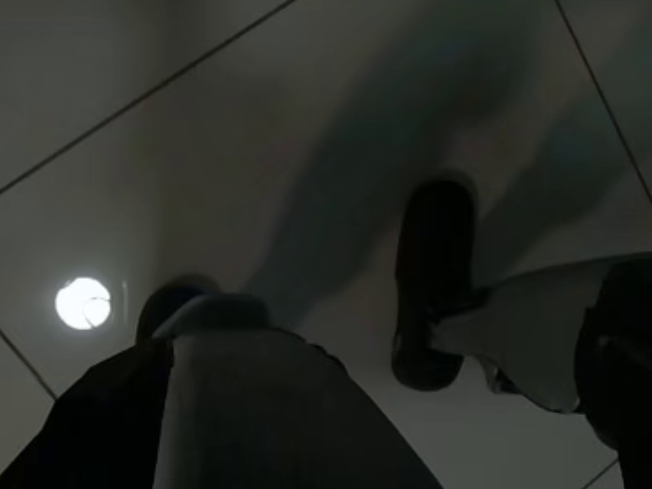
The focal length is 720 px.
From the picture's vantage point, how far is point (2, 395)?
1.760 feet

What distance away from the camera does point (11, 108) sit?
51.3 cm

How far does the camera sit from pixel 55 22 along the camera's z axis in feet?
1.677

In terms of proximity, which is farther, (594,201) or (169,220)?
(594,201)

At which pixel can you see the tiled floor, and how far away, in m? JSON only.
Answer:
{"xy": [36, 98], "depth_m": 0.516}

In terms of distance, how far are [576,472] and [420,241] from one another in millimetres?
301

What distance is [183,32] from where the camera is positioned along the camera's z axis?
0.530m

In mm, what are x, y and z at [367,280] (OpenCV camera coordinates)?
(34, 31, 596)

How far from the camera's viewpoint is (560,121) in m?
0.624

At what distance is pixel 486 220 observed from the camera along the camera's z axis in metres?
0.618

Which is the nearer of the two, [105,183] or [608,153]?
[105,183]

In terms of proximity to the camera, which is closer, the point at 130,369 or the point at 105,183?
the point at 130,369

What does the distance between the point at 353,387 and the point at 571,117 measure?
20.84 inches

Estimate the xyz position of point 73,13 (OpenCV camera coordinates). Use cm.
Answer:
(-17.4, -15.9, 51.3)

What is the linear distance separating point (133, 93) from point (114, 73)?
0.018m

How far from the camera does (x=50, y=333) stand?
0.541 meters

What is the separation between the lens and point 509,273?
0.633 metres

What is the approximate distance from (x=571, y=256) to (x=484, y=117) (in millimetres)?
154
